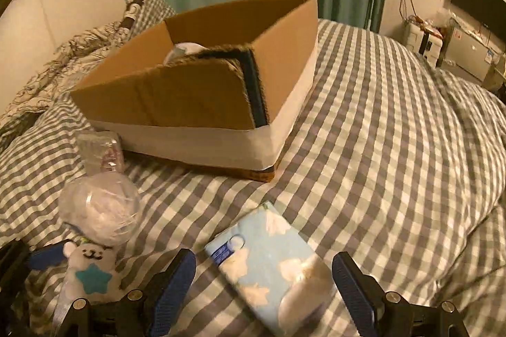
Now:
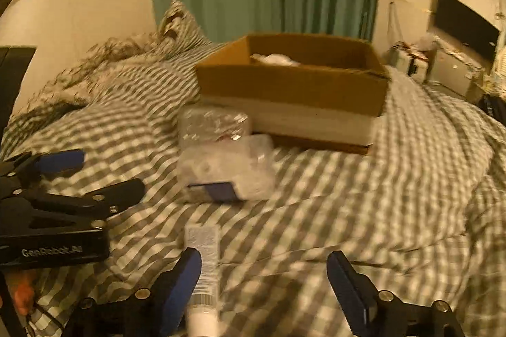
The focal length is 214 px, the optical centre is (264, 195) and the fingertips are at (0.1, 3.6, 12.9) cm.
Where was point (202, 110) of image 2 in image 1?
[88, 136]
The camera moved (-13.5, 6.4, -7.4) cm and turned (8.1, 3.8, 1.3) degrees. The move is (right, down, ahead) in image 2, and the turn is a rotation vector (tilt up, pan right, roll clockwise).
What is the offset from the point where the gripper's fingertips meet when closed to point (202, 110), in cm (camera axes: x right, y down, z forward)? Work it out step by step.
Same point in image 1: (88, 136)
Lens distortion: too large to triangulate
Estimated depth ≈ 23.8 cm
Right of the camera ≈ -7.5 cm
Down from the camera ≈ -10.3 cm
From the fingertips = (right, down, depth) − fingertips = (-7.5, -10.3, 23.8) − (0.1, 3.6, 12.9) = (-7.6, -13.9, 10.9) cm
Between the fingers? no
